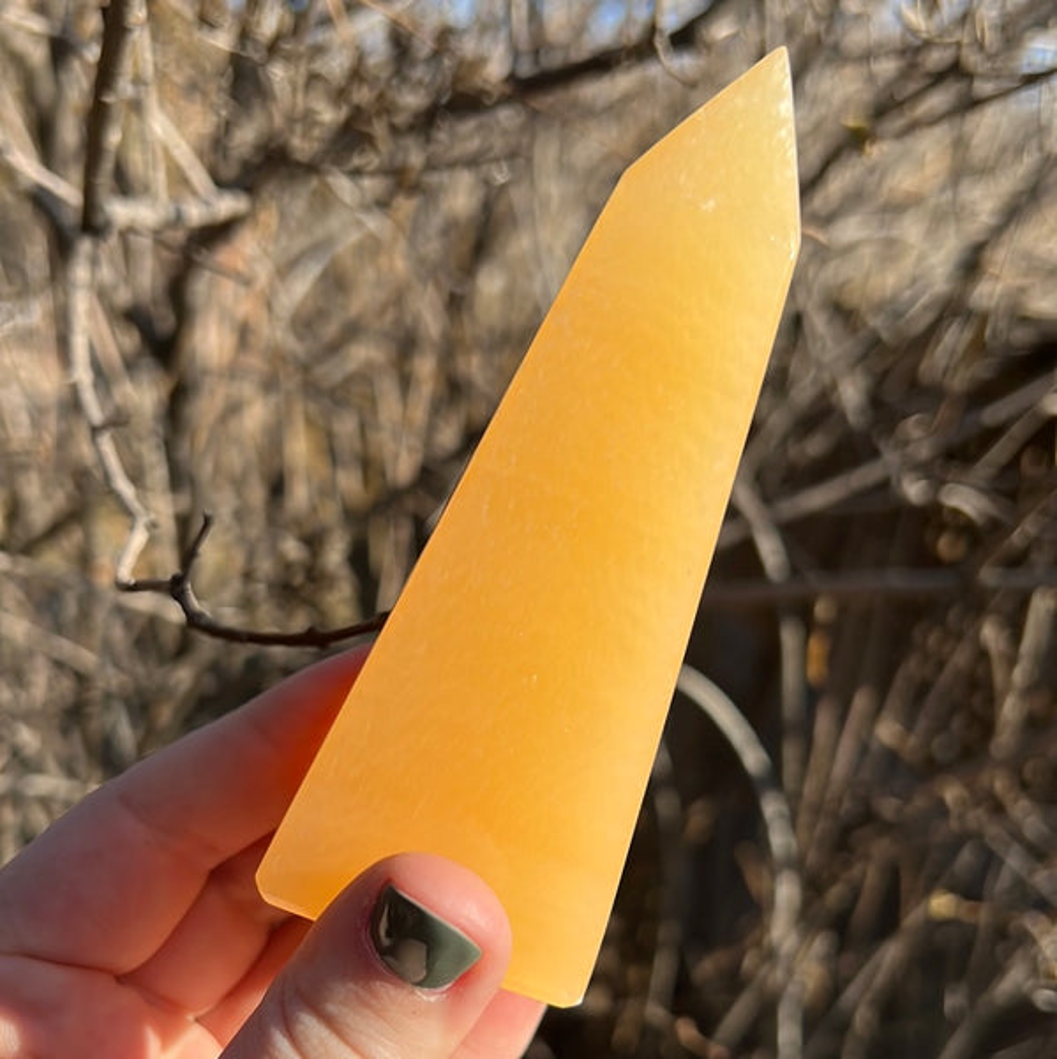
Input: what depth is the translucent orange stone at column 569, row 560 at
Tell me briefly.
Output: Depth: 189 mm.
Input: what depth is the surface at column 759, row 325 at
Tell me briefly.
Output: Depth: 193 mm.
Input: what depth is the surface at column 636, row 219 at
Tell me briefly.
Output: Depth: 192 mm.
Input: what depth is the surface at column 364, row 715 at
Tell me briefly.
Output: Depth: 194 mm.
